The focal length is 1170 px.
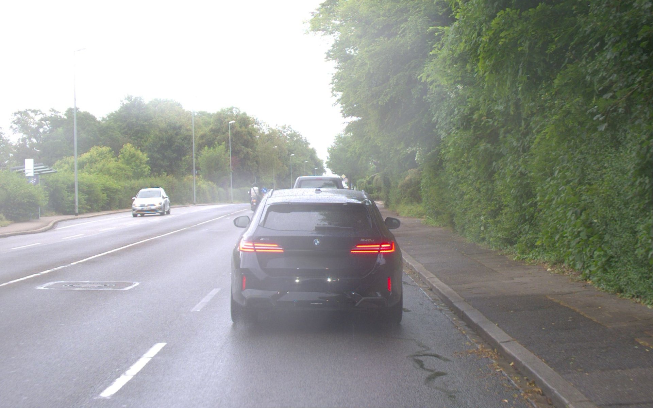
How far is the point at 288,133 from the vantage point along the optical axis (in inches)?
459

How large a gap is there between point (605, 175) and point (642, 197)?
2.16 m

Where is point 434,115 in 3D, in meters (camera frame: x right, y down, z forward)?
(2.85, -2.18, 30.29)

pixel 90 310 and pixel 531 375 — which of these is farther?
pixel 90 310

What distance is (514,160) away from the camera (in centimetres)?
2192

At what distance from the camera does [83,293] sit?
16576 millimetres

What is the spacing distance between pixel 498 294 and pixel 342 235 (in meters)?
4.57

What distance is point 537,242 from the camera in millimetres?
21115

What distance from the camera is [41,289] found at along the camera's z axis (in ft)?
55.2

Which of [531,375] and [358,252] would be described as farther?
[358,252]

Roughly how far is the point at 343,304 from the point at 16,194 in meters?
46.6

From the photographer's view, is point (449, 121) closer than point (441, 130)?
Yes

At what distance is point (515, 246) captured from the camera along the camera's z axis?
2333 centimetres

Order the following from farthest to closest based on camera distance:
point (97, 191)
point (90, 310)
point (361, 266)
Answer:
point (97, 191)
point (90, 310)
point (361, 266)

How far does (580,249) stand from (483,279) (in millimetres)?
1927

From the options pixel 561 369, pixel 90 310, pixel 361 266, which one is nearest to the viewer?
pixel 561 369

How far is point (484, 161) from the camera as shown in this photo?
23.9 meters

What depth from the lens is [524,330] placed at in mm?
11687

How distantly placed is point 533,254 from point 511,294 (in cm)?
612

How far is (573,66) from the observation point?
48.4ft

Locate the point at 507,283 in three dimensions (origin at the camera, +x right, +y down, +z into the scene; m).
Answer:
(2.68, 1.21, 17.04)

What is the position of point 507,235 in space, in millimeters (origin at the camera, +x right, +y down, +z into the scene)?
(3676, 713, 23394)

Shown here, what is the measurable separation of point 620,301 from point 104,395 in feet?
25.0
